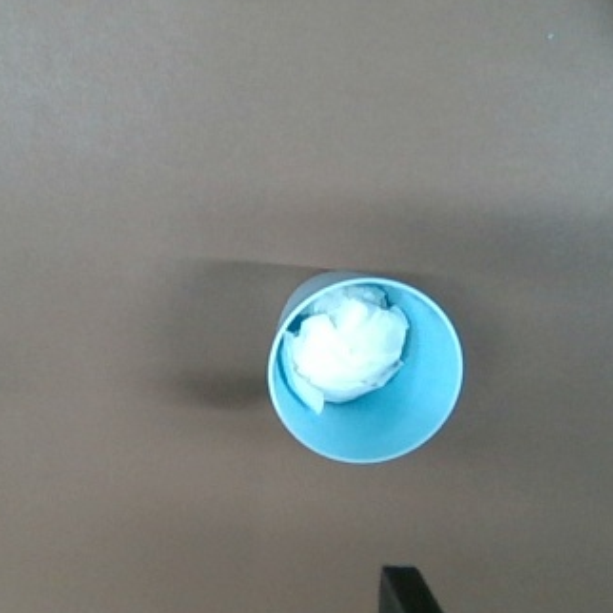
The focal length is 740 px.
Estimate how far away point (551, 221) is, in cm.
36.0
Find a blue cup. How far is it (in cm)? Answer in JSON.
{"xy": [391, 421], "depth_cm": 32.2}
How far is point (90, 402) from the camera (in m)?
0.387
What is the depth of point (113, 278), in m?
0.372
